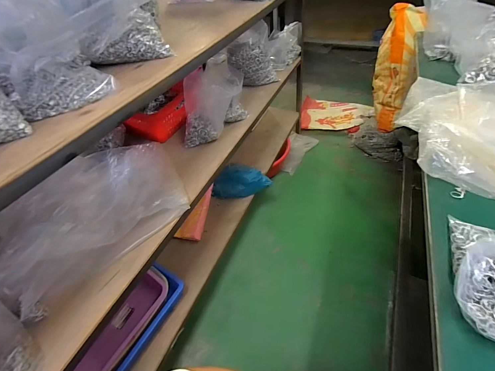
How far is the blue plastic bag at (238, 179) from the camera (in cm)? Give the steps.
Edge pixels: (213, 182), (272, 182)
Actual size ≈ 27.6 cm
Apparent size = 272 - 213 = 59 px
Focal length ≈ 260 px
Depth = focal length × actual size / apparent size = 260 × 27.6 / 59 = 121.6 cm
